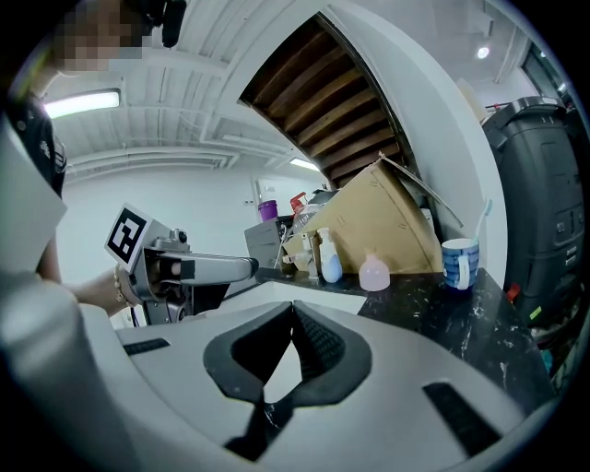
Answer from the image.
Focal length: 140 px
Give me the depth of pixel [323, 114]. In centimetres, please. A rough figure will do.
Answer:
147 cm
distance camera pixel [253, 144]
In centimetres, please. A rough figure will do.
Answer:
219 cm
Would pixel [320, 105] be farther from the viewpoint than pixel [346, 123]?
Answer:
No
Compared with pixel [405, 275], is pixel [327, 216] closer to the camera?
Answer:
No
